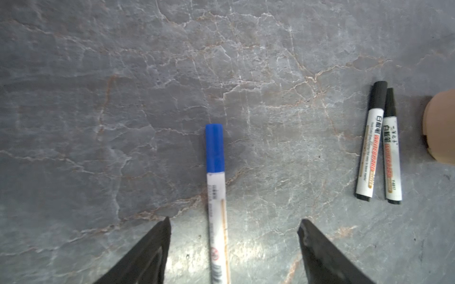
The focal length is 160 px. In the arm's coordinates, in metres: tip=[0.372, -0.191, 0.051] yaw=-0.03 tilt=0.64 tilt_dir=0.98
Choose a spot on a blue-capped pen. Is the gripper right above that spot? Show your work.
Blue-capped pen: at (215, 187)
Where the gripper would land: (215, 215)
Offset right in the picture ≈ 0.000 m
Offset up in the picture ≈ 0.019 m
Picture right, in the arm's axes = (cos(yaw), sin(yaw)) = (cos(-0.03), sin(-0.03)) = (1.000, -0.030)
Picture up, in the arm's axes = (-sin(yaw), cos(yaw)) = (0.030, 1.000)
Move = offset right * picture right + offset up * picture up = 0.000 * (1.000, -0.030) + 0.019 * (0.030, 1.000) = (0.001, 0.019) m
Goal = tip + move = (0.372, -0.191) + (0.001, 0.019) = (0.373, -0.172) m
Length of the move = sqrt(0.001^2 + 0.019^2) = 0.019 m
Lined up (within 0.02 m)? 0.019 < 0.02, so yes
